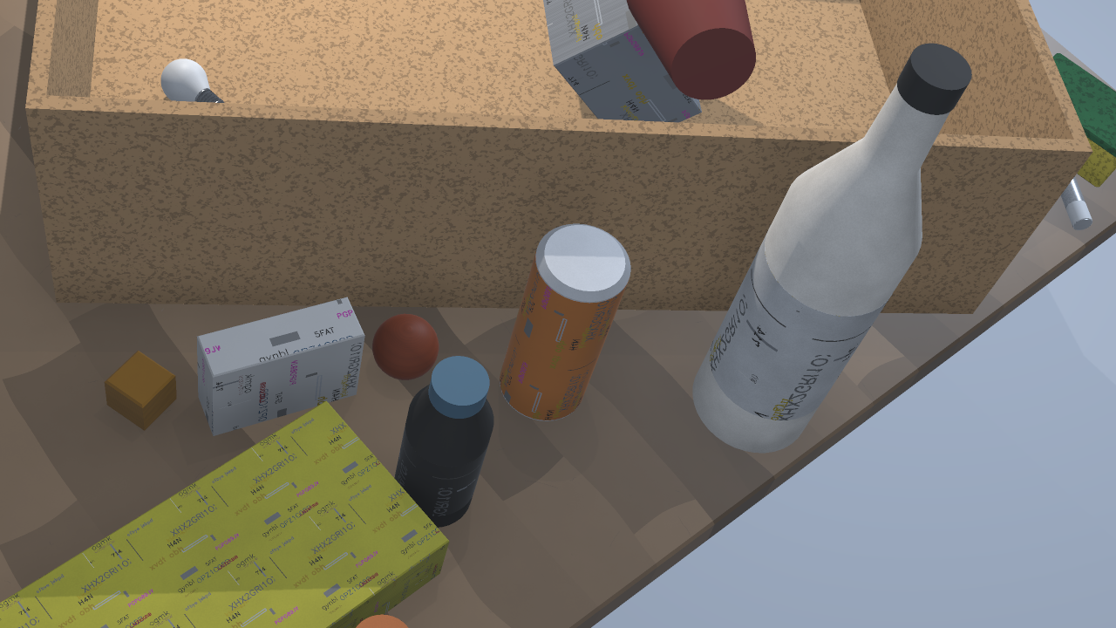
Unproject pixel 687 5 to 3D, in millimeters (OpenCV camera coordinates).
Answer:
(76, -180, 840)

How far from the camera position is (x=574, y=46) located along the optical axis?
3.061ft

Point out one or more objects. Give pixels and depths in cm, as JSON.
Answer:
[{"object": "can", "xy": [563, 320], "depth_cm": 78.4}, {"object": "bottle", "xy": [826, 267], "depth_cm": 74.2}]

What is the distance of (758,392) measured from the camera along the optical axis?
0.84 m

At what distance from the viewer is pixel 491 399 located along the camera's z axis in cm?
87.5

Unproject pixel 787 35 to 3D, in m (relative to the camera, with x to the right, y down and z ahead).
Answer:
(0.178, -0.216, 1.112)

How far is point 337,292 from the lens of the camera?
0.88m

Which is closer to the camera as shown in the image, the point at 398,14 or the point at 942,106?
the point at 942,106

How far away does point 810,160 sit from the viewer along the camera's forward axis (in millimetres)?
828

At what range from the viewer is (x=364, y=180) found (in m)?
0.80

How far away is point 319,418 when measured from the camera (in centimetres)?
79.6

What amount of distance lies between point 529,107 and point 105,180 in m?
0.34

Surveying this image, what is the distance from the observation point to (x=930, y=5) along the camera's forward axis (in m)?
1.03

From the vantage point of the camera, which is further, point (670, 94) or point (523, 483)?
point (670, 94)

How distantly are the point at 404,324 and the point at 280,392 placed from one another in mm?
83

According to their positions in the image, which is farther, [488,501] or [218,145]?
[488,501]

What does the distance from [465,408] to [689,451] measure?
7.96 inches

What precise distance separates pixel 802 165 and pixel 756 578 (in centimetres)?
112.0
